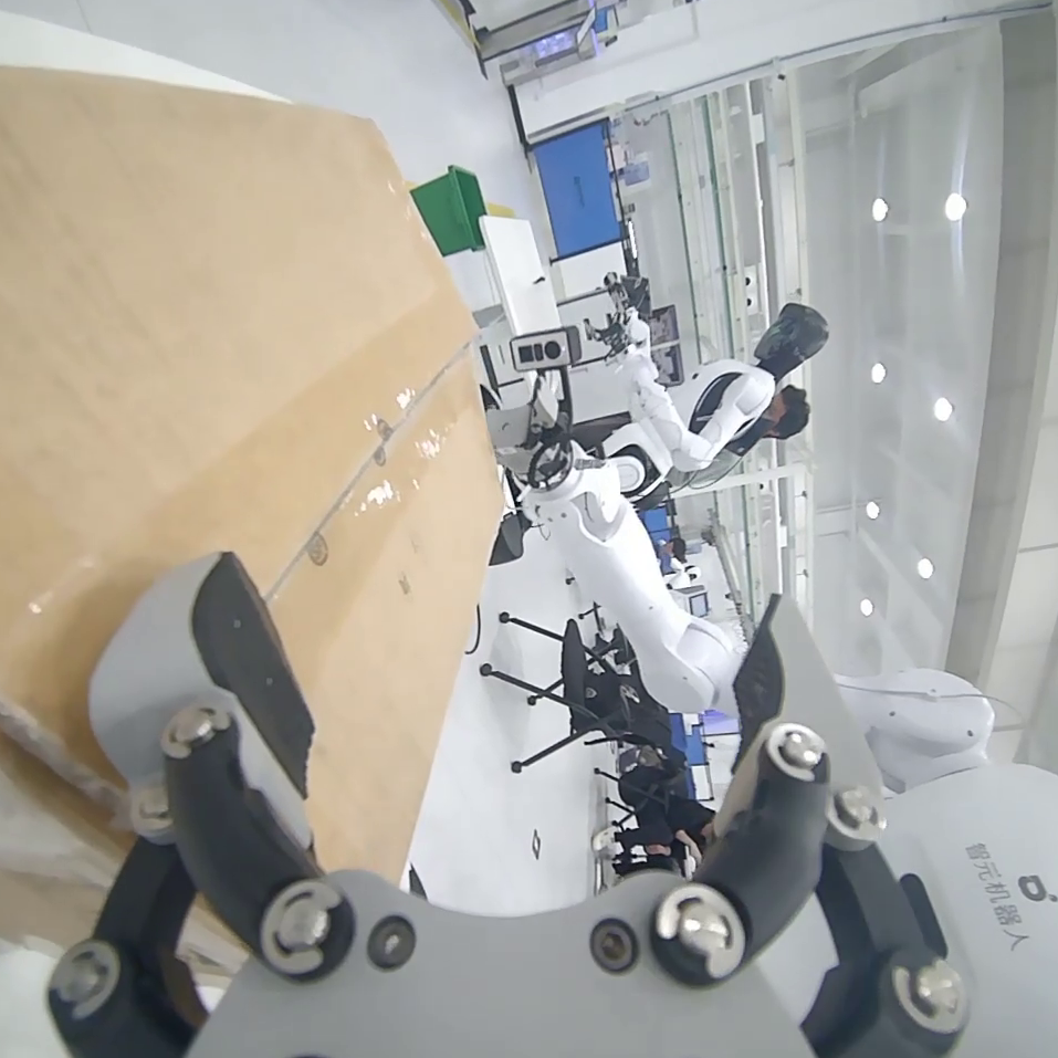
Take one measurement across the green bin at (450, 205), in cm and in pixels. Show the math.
Real size: about 25.6 cm
Edge pixels: (438, 177), (475, 249)
Size in pixels = sqrt((475 - 438)^2 + (249 - 177)^2) = 81 px
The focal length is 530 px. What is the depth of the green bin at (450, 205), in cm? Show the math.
Distance from the camera = focal length * real size / size in pixels = 530 * 25.6 / 81 = 167.5 cm
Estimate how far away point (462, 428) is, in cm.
31.8
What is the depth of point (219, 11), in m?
1.377
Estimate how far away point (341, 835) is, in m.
0.160
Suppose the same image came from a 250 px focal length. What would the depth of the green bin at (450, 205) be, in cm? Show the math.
Distance from the camera = focal length * real size / size in pixels = 250 * 25.6 / 81 = 79.0 cm
